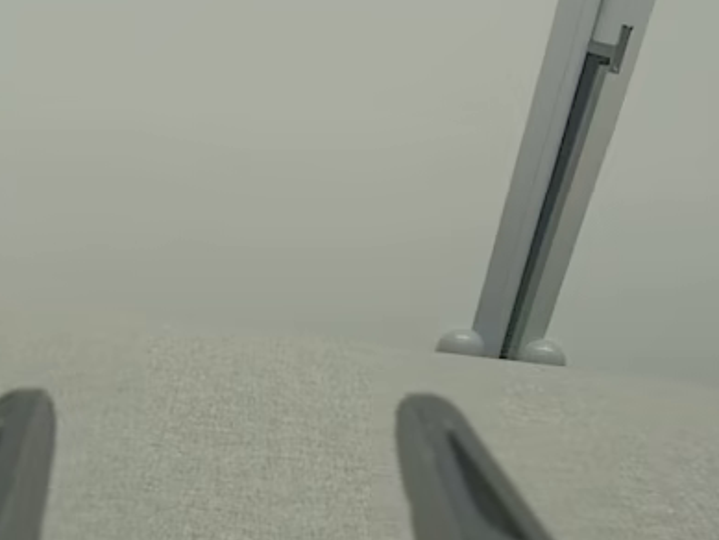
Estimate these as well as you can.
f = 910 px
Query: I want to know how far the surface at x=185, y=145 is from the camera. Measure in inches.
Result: About 30.2 inches
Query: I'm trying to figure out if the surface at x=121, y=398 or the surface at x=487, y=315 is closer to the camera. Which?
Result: The surface at x=121, y=398
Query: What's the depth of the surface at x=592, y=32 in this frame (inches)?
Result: About 29.4 inches
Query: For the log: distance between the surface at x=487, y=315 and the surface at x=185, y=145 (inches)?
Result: About 12.0 inches
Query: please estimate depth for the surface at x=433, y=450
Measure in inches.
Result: About 3.7 inches
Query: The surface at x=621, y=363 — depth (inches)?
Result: About 33.4 inches
